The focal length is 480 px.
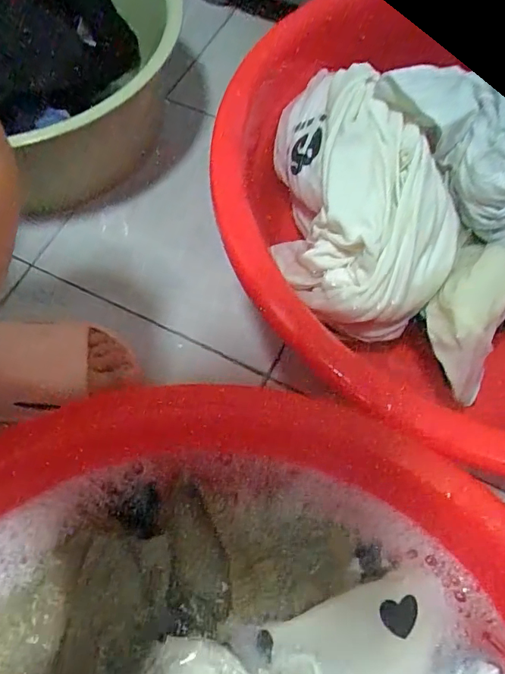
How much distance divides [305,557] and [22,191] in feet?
0.925

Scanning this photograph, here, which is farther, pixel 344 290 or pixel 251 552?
pixel 344 290

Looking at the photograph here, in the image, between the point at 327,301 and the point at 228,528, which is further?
the point at 327,301

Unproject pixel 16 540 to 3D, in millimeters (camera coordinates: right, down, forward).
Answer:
(-156, 135, 315)

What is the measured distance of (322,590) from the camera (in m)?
0.308

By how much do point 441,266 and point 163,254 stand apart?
0.311m

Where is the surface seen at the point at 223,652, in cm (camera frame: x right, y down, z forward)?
(-1.8, 19.8, 29.9)

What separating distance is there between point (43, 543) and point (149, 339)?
0.231m

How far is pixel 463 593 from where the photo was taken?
30.6cm

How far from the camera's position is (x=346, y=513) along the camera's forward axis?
0.324 meters

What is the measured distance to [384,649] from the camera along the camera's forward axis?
28.8cm

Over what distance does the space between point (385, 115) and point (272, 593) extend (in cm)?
35.9

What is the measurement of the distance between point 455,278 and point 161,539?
29.5 centimetres

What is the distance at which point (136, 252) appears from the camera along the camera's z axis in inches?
22.08

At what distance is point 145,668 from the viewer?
30.0cm

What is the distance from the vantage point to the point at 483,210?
1.205ft

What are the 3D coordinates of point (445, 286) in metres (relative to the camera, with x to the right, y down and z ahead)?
(0.153, -0.040, 0.378)

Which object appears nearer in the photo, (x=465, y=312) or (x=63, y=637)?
(x=63, y=637)

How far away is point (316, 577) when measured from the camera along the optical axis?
31.2cm

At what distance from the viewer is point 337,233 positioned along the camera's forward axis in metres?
0.374

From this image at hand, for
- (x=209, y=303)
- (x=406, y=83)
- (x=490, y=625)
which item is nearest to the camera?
(x=490, y=625)

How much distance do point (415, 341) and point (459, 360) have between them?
0.145 ft

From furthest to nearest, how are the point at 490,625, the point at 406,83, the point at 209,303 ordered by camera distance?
1. the point at 209,303
2. the point at 406,83
3. the point at 490,625
